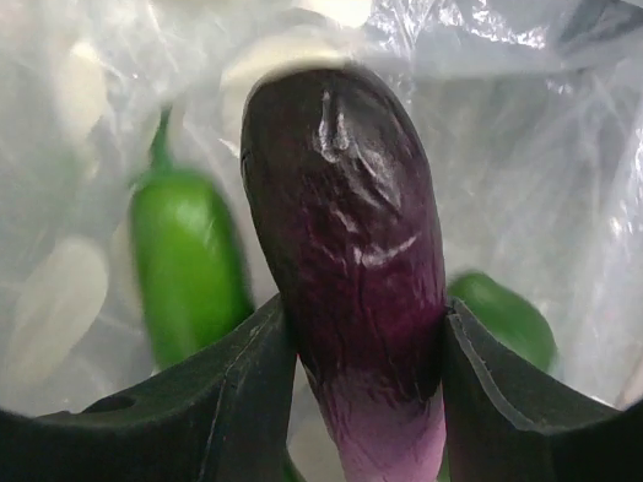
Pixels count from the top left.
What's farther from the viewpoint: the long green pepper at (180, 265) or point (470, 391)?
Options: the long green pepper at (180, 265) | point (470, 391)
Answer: the long green pepper at (180, 265)
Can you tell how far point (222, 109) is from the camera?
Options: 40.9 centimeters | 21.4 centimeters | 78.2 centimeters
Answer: 21.4 centimeters
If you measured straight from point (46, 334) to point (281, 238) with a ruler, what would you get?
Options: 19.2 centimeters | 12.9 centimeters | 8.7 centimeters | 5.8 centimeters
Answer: 12.9 centimeters
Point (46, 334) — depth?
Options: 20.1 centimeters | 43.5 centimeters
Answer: 20.1 centimeters
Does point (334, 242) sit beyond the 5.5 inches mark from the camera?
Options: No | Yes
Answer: No
